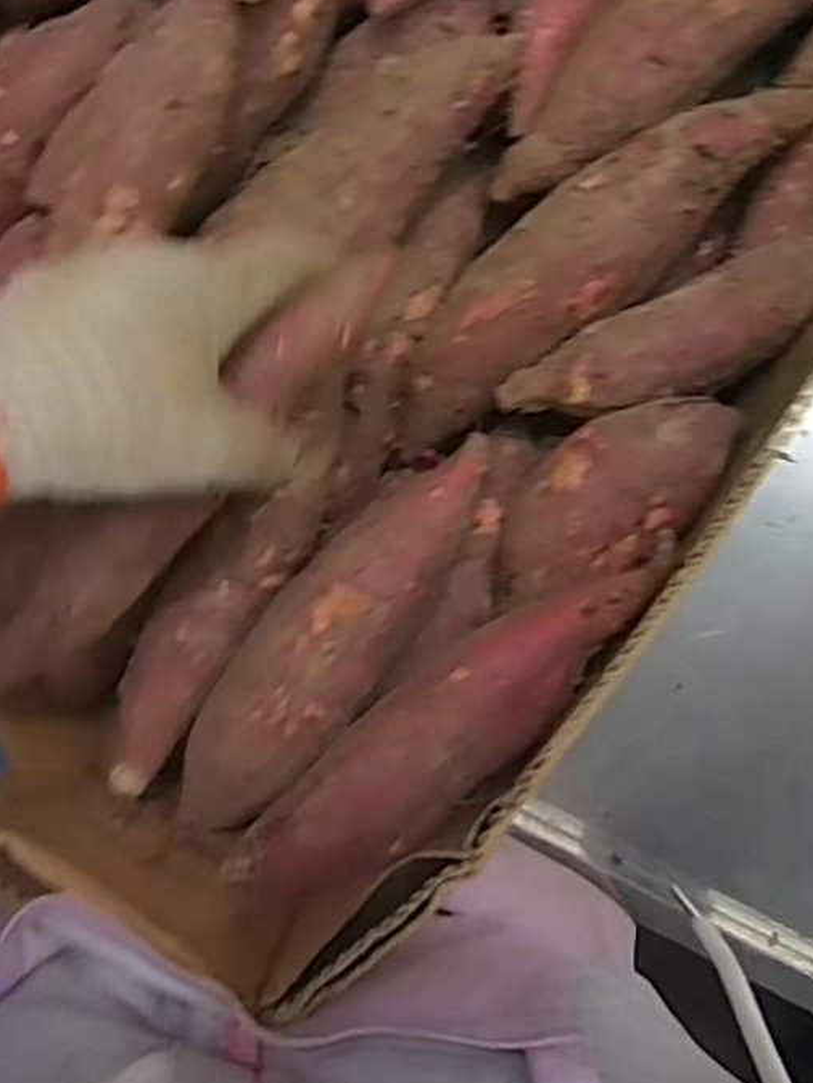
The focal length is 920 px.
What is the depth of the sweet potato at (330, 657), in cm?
36.7
